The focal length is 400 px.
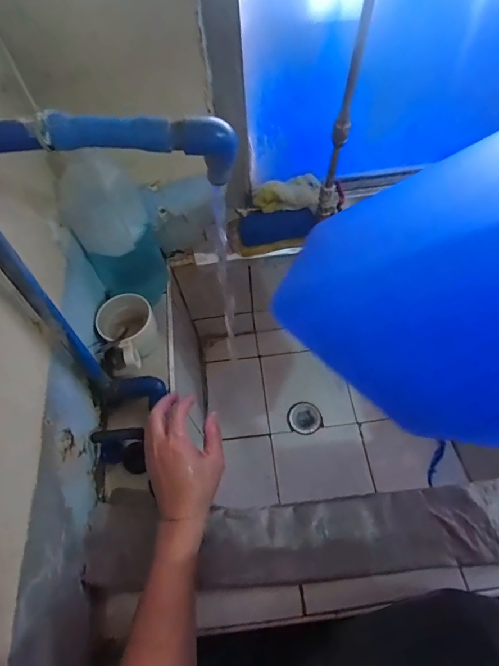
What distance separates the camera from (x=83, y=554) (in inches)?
19.28

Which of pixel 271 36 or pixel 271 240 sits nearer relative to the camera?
pixel 271 36

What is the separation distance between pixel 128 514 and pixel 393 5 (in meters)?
0.828

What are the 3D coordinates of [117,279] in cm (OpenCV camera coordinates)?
(-23.0, -9.3, 69.9)

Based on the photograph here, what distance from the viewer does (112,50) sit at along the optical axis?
0.515 metres

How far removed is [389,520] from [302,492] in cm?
34.3

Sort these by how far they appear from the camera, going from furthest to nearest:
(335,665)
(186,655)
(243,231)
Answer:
(243,231), (335,665), (186,655)

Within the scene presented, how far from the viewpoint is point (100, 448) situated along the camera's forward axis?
59.5 cm

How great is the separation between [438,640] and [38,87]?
0.804 meters

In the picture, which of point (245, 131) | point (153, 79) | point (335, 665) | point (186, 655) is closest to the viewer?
point (186, 655)

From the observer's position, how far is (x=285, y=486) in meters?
0.855

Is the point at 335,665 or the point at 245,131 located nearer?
the point at 335,665

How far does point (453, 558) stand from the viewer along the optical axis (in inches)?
19.78

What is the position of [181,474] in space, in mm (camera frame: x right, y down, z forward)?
(-80, 167, 472)

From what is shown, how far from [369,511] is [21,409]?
44.1 centimetres

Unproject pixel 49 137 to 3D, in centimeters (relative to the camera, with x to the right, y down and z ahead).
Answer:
(-14.0, -13.7, 28.1)

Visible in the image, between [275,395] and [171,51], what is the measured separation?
694 mm

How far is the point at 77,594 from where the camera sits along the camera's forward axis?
463 millimetres

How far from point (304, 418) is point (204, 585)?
499 millimetres

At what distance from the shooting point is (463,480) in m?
0.818

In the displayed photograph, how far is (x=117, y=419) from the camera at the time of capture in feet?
2.162

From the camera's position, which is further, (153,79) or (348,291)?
(153,79)

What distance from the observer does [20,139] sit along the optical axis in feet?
0.910
